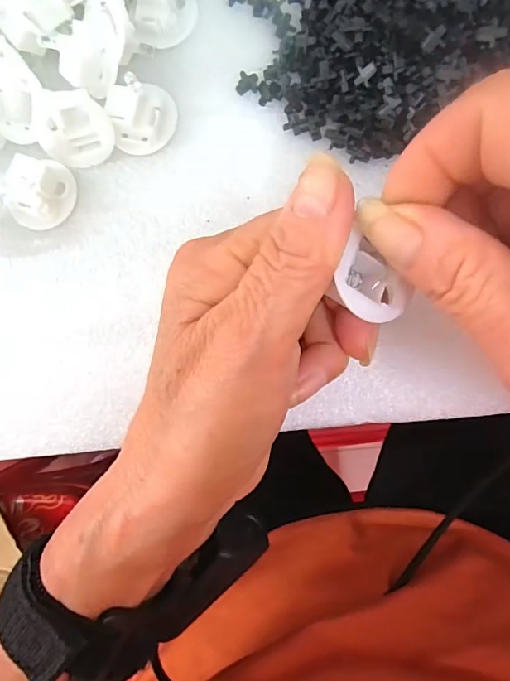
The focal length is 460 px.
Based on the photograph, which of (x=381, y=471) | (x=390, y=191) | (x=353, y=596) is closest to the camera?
(x=390, y=191)

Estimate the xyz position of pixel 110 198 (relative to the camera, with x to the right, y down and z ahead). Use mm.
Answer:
(-67, -66, 216)

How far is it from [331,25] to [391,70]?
35 millimetres

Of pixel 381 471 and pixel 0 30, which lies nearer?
pixel 0 30

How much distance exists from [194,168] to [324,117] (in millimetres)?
62

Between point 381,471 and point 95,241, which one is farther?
point 381,471

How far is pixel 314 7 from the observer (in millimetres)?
202

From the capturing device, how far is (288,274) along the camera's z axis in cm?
13.0

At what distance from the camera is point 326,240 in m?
0.131

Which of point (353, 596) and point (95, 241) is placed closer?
point (95, 241)

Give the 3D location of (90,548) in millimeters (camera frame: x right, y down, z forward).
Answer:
(-50, 63, 142)

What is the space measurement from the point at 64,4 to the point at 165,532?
219mm

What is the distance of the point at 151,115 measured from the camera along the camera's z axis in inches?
8.12

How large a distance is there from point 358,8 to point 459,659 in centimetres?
29.5

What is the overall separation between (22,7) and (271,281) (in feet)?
0.584

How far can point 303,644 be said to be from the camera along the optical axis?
23.5cm

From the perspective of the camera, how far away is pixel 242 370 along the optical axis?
4.89 inches

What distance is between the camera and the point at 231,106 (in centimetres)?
21.2

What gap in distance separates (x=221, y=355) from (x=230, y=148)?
0.125m

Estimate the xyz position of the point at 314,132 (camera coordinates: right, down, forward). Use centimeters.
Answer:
(2.6, -9.2, 20.5)

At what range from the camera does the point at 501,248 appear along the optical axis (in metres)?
0.120

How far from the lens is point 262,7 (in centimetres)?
21.0

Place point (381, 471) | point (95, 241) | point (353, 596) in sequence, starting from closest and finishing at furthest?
1. point (95, 241)
2. point (353, 596)
3. point (381, 471)
